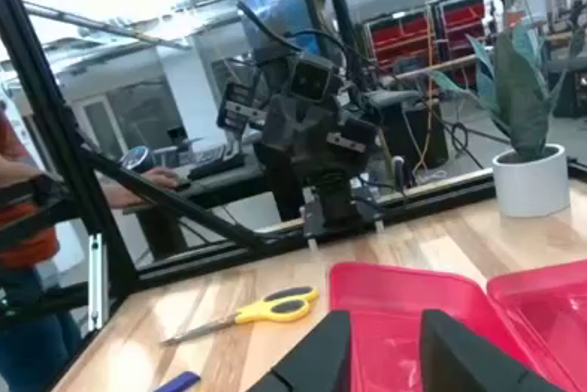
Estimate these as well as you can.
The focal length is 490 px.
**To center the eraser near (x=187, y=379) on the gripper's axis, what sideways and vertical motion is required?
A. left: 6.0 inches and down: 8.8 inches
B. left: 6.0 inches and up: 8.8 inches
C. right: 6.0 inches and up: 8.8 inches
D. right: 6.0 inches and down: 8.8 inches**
A

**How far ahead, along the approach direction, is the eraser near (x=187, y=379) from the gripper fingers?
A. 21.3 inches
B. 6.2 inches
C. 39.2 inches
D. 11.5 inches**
D

